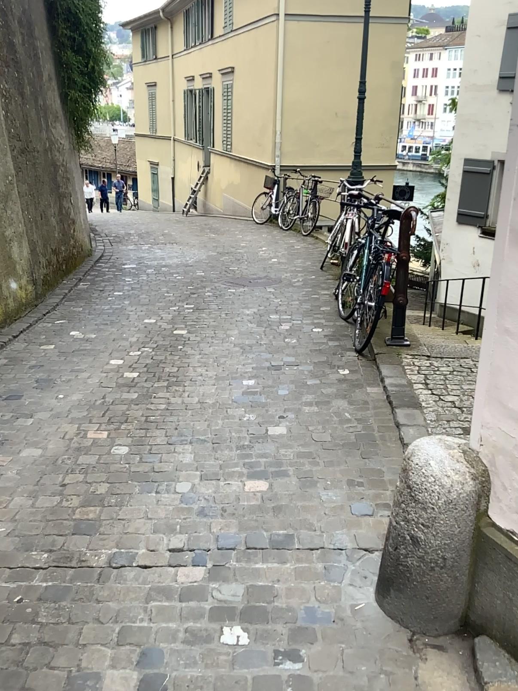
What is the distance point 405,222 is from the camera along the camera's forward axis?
4.74m

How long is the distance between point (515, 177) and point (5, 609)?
1.97m

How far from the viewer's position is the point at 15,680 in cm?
188

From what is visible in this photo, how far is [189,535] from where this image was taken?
2.58m

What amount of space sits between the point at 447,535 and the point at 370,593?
1.33 feet

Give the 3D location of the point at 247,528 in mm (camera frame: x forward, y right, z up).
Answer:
(2613, -44, -702)

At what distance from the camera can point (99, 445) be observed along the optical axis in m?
3.40

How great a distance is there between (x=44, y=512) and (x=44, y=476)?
339 mm

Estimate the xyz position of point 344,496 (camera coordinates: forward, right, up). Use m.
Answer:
(2.84, 0.35, -0.63)

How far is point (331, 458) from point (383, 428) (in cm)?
45

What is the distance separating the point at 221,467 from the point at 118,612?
106 cm

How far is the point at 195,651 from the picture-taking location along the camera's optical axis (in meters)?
1.98

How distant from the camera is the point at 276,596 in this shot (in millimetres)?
2219

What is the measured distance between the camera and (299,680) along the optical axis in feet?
6.16

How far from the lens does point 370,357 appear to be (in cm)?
467

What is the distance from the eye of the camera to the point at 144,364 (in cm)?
468

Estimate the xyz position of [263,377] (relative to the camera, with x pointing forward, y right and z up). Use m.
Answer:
(4.38, 0.03, -0.20)

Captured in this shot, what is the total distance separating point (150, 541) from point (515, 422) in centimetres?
139
